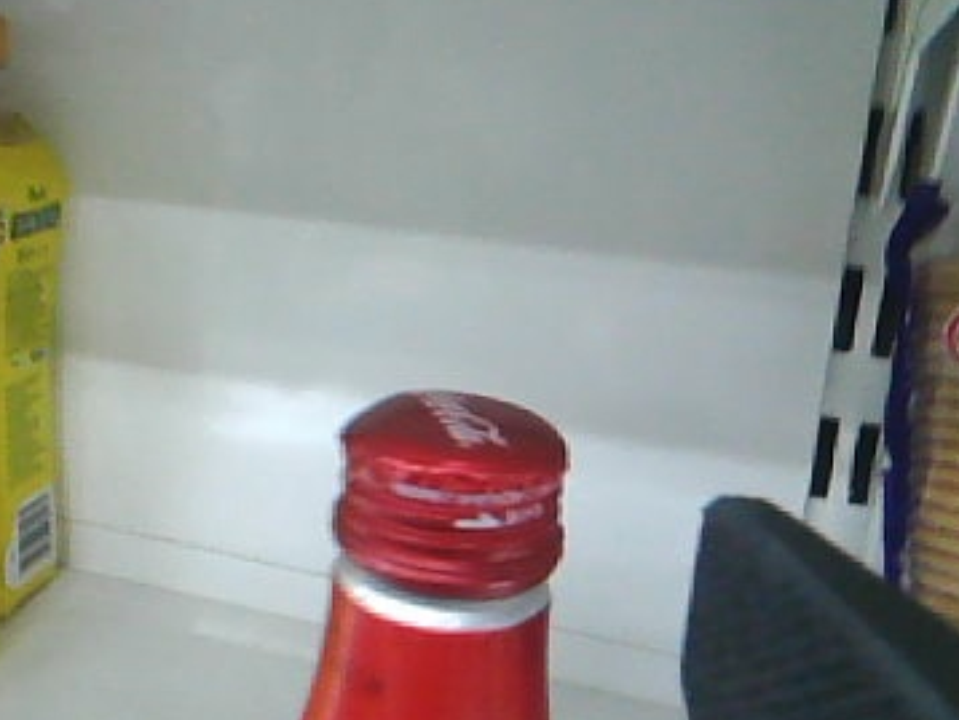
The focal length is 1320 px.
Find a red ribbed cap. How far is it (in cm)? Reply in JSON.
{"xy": [454, 477], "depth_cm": 14.9}
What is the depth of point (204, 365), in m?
0.496
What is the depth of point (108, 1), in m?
0.481
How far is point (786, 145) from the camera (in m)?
0.410
